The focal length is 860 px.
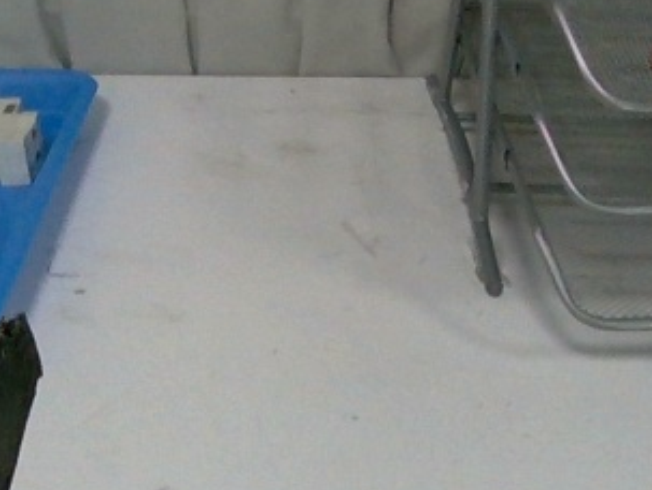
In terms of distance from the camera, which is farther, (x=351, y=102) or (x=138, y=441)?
(x=351, y=102)

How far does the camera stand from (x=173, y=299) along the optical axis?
504mm

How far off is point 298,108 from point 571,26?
32.8cm

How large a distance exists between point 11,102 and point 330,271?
26.5cm

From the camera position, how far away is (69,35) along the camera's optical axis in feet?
2.268

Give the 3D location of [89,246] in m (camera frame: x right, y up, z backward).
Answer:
(-0.150, 0.000, -0.541)

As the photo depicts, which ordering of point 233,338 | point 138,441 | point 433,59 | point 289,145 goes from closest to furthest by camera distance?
point 138,441
point 233,338
point 289,145
point 433,59

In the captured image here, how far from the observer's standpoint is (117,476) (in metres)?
0.405

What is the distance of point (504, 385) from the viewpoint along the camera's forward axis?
459mm

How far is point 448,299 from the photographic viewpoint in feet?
1.677

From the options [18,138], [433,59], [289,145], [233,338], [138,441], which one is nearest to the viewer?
[138,441]

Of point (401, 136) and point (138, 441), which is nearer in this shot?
point (138, 441)

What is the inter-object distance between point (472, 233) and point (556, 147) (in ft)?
0.410

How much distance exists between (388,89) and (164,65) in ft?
0.630

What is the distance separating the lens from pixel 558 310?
0.507 meters

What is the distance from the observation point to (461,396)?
0.453 metres

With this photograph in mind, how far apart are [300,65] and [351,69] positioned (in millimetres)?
44

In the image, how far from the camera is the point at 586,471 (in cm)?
41.8

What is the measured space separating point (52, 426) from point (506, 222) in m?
0.310

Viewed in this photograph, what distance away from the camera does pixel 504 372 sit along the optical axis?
46.6 cm

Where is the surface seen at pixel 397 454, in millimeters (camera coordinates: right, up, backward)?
(33, -98, -421)

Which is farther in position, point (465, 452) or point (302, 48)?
point (302, 48)

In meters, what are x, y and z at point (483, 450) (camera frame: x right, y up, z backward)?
(0.075, -0.097, -0.426)
